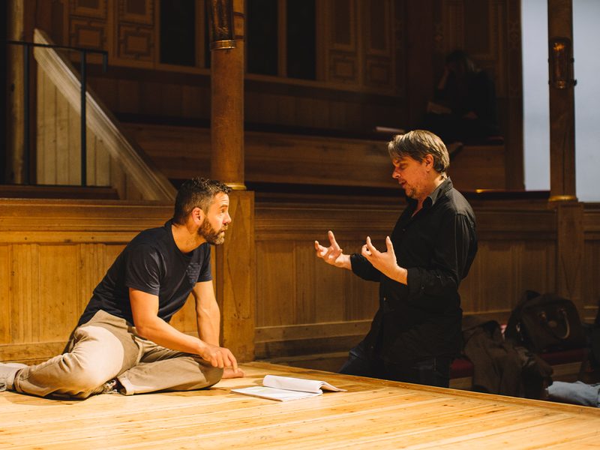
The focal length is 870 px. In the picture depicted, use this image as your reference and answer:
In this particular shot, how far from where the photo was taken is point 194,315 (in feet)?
15.9

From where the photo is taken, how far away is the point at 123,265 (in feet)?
12.3

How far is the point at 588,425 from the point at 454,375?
2022mm

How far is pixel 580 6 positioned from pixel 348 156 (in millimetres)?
3425

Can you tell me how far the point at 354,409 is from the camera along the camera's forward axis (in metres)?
3.29

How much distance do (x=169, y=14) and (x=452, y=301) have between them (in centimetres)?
518

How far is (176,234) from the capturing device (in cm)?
381

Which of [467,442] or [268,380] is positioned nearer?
[467,442]

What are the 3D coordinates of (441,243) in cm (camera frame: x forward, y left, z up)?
(331, -54, -7)

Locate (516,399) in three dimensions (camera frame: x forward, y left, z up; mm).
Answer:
(3445, -855, -689)

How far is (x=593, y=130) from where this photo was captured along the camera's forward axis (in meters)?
9.09

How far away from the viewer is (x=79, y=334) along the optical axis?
145 inches

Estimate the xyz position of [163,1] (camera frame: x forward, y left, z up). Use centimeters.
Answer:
(772, 123, 200)

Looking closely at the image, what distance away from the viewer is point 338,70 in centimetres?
871

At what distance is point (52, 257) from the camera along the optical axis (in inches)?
174

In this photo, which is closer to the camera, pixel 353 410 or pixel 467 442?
pixel 467 442

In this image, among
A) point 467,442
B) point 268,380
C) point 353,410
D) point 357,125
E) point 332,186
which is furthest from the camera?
point 357,125

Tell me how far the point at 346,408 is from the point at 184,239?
106 cm

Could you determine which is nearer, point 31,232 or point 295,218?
point 31,232

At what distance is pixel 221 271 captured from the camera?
4849 mm

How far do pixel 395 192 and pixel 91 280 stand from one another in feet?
10.7

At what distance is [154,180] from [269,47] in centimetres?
341

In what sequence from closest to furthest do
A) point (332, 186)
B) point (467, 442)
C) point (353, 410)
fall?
1. point (467, 442)
2. point (353, 410)
3. point (332, 186)
